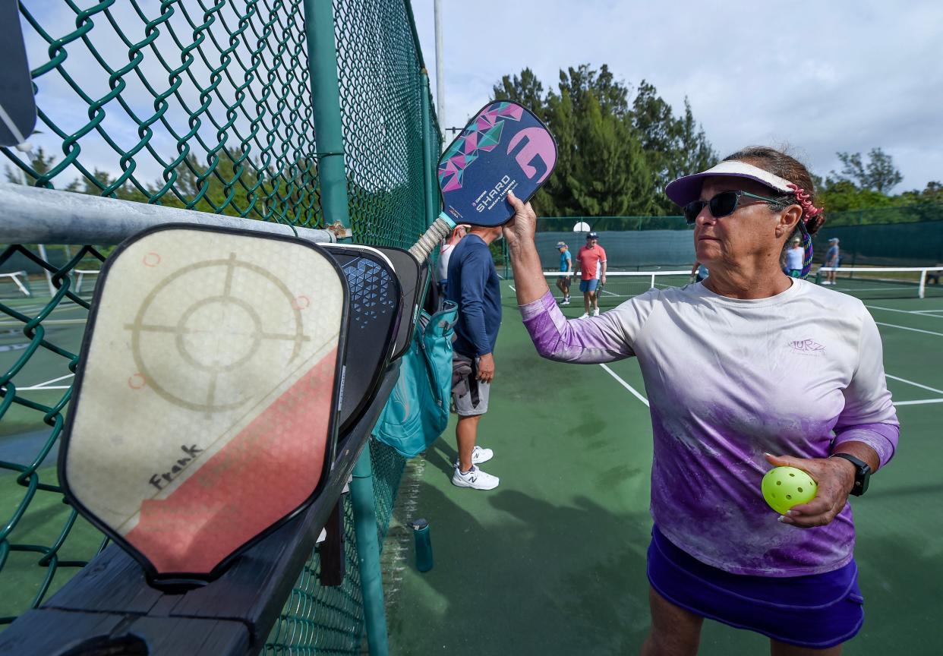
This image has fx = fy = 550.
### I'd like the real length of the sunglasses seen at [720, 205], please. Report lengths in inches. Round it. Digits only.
7

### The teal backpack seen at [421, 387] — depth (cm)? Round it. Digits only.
160

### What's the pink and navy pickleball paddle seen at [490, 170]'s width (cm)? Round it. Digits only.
17

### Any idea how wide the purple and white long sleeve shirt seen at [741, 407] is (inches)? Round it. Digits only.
21

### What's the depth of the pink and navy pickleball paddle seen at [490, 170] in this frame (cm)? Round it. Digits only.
97

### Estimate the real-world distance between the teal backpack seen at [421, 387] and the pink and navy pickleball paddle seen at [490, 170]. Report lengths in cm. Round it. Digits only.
80

